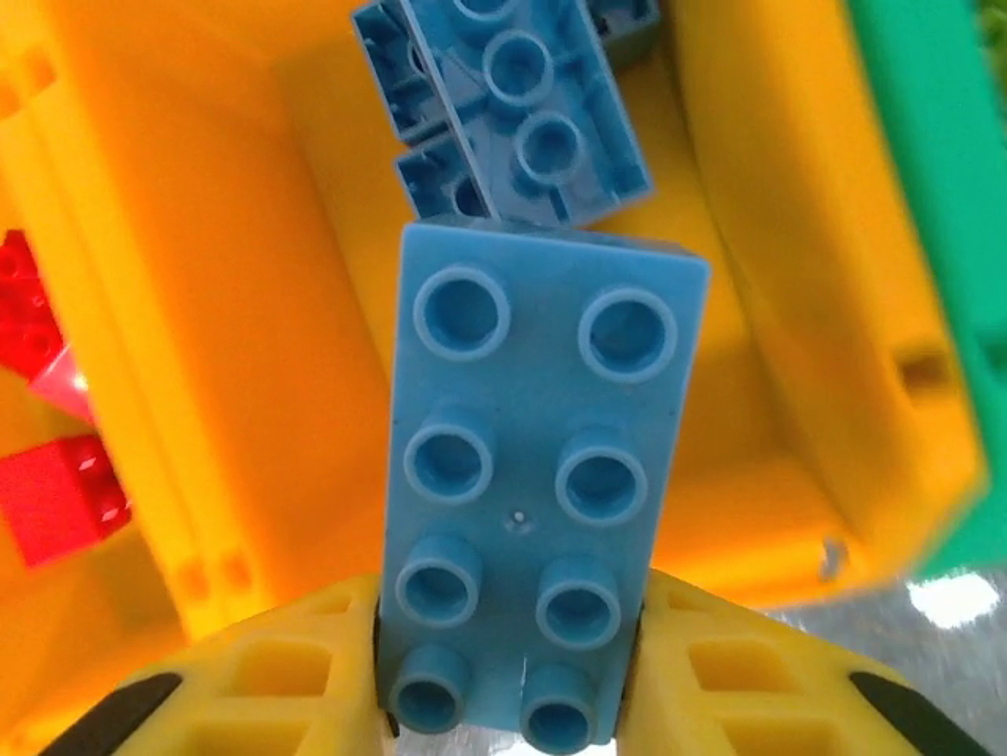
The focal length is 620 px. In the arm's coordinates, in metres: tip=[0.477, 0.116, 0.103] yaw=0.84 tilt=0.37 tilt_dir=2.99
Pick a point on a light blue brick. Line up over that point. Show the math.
Light blue brick: pixel (527, 474)
Spot straight below the gripper: (512, 604)
Offset right in the image: about 0.005 m
Offset up in the image: about 0.026 m
Image right, in the arm's axes = (cos(yaw), sin(yaw)) = (cos(0.84), sin(0.84)) = (0.667, 0.745)
Image up, in the arm's axes = (-sin(yaw), cos(yaw)) = (-0.745, 0.667)
Move = offset right * image right + offset up * image up = 0.005 * (0.667, 0.745) + 0.026 * (-0.745, 0.667) = (-0.016, 0.021) m
Target = tip + move = (0.477, 0.116) + (-0.016, 0.021) = (0.461, 0.137) m
Distance to move = sqrt((-0.016)^2 + 0.021^2) = 0.026 m
Lined up before the move (within 0.02 m)? 0.026 >= 0.02, so no
